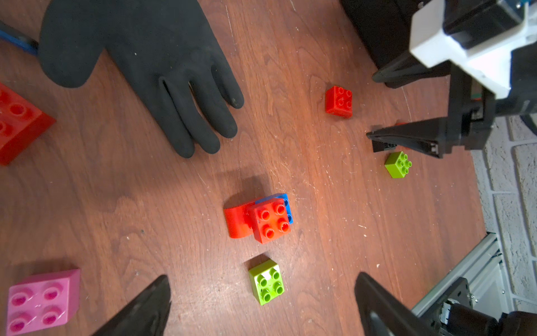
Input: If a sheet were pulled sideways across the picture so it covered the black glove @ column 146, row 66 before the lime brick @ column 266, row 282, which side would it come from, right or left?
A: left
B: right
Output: A
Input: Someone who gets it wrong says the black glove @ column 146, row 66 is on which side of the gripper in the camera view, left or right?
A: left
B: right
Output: B
